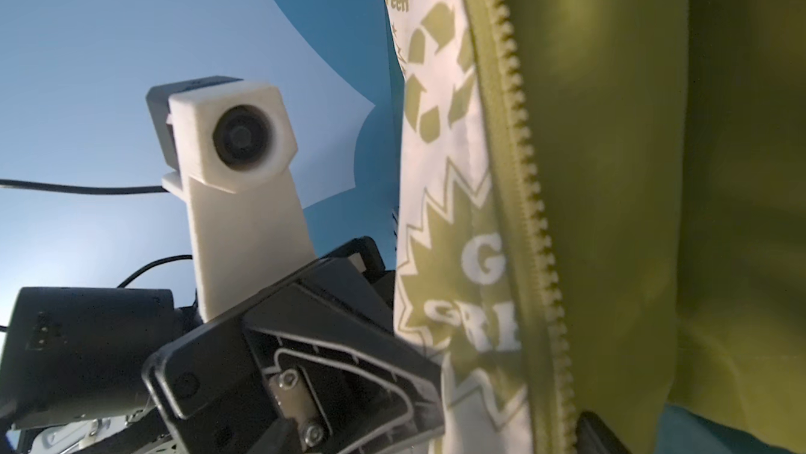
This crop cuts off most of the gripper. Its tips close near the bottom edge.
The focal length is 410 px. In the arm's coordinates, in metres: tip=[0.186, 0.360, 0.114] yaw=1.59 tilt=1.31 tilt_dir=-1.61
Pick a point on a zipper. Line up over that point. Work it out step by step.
Zipper: at (497, 62)
Spot straight below the gripper: (444, 430)
Gap right in the picture ≈ -0.011 m, ignoring height (the point only appears right of the landing spot because of the viewpoint)
Gap up in the picture ≈ 0.076 m
Picture right, in the arm's axes = (cos(yaw), sin(yaw)) = (cos(1.59), sin(1.59)) = (-0.019, 1.000)
Picture up, in the arm's axes = (-sin(yaw), cos(yaw)) = (-1.000, -0.019)
Move = gap right × picture right + gap up × picture up = -0.011 × (-0.019, 1.000) + 0.076 × (-1.000, -0.019) = (-0.076, -0.012) m
Goal = tip + move = (0.186, 0.360) + (-0.076, -0.012) = (0.110, 0.348) m
Length of the move = √((-0.076)² + (-0.012)²) = 0.077 m
Already lined up (within 0.02 m)? 0.077 ≥ 0.02, so no
